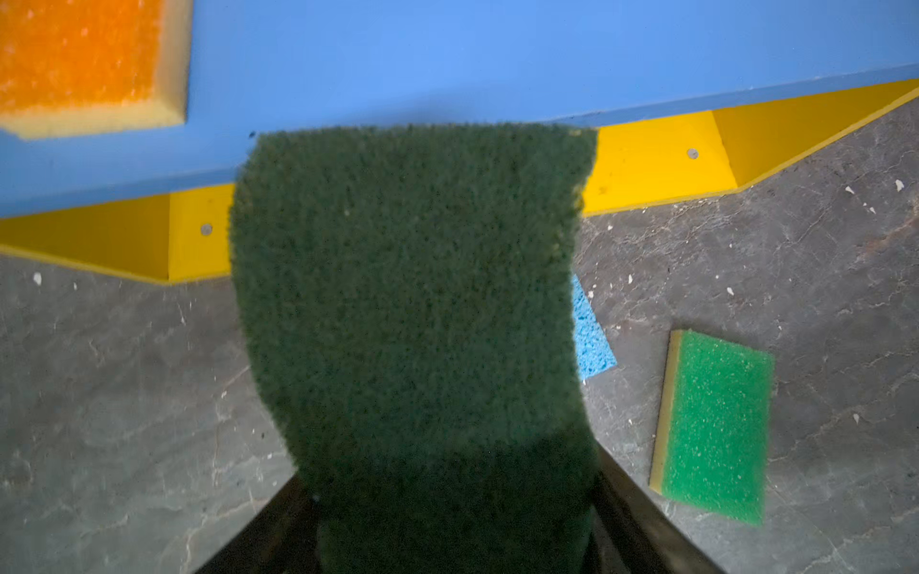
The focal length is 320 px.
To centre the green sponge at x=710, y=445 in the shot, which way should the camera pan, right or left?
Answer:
right
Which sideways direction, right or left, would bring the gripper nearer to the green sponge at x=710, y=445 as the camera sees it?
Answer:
right
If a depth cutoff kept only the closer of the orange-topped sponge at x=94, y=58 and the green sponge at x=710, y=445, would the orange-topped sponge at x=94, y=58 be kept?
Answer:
yes
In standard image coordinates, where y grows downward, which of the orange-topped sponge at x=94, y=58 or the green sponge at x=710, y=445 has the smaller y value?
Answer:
the orange-topped sponge
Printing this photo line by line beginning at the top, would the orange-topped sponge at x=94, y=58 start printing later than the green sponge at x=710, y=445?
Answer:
no
